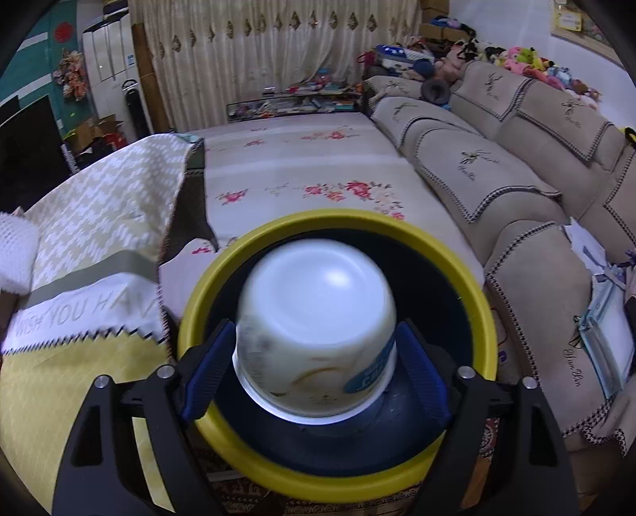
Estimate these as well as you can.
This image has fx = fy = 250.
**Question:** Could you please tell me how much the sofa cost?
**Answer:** Sorry, the photo can't tell.

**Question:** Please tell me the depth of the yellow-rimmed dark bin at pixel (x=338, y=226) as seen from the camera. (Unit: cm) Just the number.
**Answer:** 22.7

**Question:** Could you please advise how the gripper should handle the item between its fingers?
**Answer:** Gently, with a steady grip.

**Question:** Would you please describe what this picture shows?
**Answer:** A gripper with blue pads holds an upside-down white cup or bowl over a dark bin with a yellow rim, in a living room with beige sofas, a floral-covered surface, patterned curtains and plush toys.

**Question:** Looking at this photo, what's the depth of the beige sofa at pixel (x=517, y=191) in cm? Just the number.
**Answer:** 61.1

